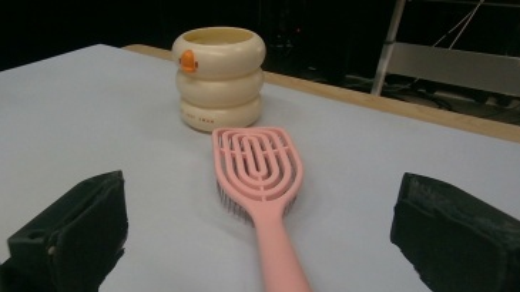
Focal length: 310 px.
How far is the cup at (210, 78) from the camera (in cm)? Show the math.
Real size ≈ 9.4 cm
Edge pixels: (177, 83), (262, 72)
Size in the image = √((262 - 177)² + (83 - 72)²) = 86 px
Distance = focal length × real size / size in the image = 310 × 9.4 / 86 = 33.9 cm
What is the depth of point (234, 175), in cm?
24.7
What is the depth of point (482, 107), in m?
1.690
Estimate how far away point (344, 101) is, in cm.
46.8
